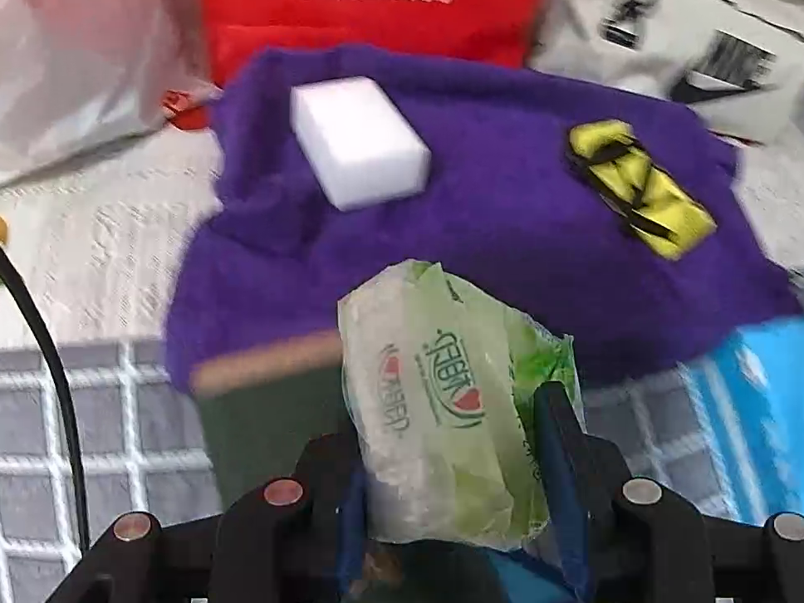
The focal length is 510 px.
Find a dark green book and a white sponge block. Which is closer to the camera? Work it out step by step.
Dark green book: pixel (272, 424), depth: about 15.4 cm
White sponge block: pixel (358, 144), depth: about 25.5 cm
Comparison: 15.4 < 25.5
Closer to the camera: dark green book
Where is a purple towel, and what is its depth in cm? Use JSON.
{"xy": [468, 221], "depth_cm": 29.4}
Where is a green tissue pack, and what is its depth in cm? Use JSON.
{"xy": [448, 403], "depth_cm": 10.7}
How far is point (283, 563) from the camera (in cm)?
6.6
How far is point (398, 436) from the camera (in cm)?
10.1
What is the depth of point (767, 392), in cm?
21.7
